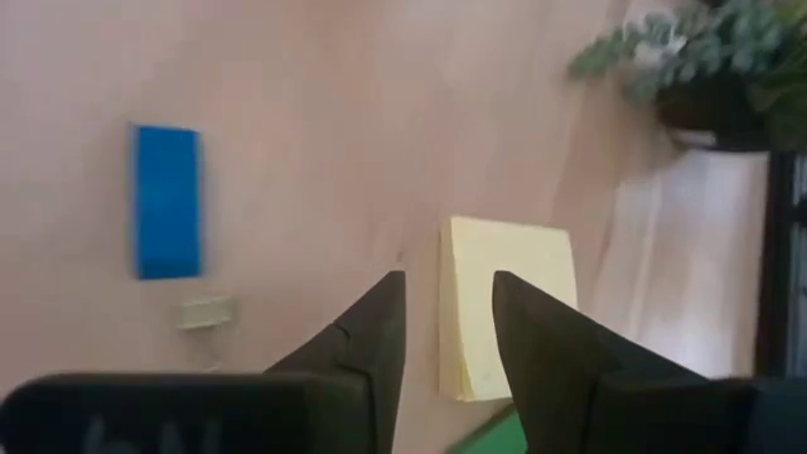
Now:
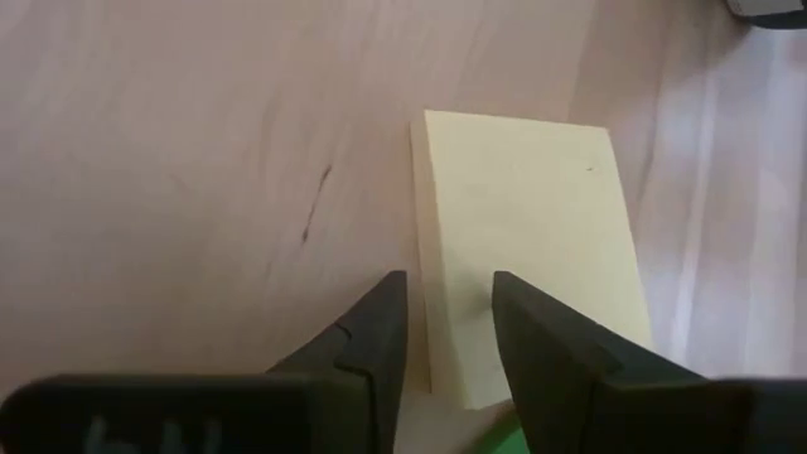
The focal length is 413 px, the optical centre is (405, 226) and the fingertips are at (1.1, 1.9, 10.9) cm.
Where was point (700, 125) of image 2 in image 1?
[647, 215]
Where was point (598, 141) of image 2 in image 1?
[559, 239]
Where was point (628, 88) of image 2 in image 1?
[593, 192]
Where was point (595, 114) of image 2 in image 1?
[567, 213]
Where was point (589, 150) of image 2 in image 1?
[553, 246]
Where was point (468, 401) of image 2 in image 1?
[470, 394]
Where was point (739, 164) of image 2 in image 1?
[677, 245]
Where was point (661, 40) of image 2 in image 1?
[619, 157]
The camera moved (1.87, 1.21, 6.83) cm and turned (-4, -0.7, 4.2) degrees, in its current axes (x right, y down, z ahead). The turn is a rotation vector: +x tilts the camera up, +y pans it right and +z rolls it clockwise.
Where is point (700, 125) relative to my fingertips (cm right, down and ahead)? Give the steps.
Match in image 1: (647, 215)
Lens distortion: small
Without the rotation = (647, 215) rotated by (4, 0.7, -4.2) degrees = (653, 168)
Parallax in x = 653 − 700 = -47 px
Pixels from centre = 653 − 405 = 248 px
Depth = (focal length × move right − pixels from centre × move ahead) ÷ parallax = (413 × 1.87 − 248 × 6.83) ÷ (-47) = (772.31 − 1693.84) ÷ (-47) = -921.53 ÷ (-47) = 19.6 cm
Right of the camera ≈ 14.2 cm
Down from the camera ≈ -4.8 cm
From the fingertips = (right, down, depth) − fingertips = (14.2, -4.8, 19.6) − (1.1, 1.9, 10.9) = (13.1, -6.7, 8.7) cm
Would the fingertips close on that exact spot? no
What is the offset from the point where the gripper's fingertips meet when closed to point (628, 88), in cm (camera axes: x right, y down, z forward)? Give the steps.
Match in image 1: (593, 192)
Lens distortion: small
Without the rotation = (593, 192) rotated by (4, 0.7, -4.2) degrees = (597, 148)
Parallax in y = 148 − 88 = 60 px
Pixels from centre = 148 − 226 = -78 px
Depth = (focal length × move down − pixels from centre × move ahead) ÷ parallax = (413 × 1.21 − (-78) × 6.83) ÷ 60 = (499.73 − (-532.74)) ÷ 60 = 1032.47 ÷ 60 = 17.2 cm
Right of the camera = (x − centre x) × depth ÷ focal length = (628 − 405) × 17.2 ÷ 413 = 9.3 cm
Down from the camera = (y − centre y) × depth ÷ focal length = (88 − 226) × 17.2 ÷ 413 = -5.7 cm
From the fingertips = (right, down, depth) − fingertips = (9.3, -5.7, 17.2) − (1.1, 1.9, 10.9) = (8.2, -7.6, 6.3) cm
Would the fingertips close on that exact spot? no
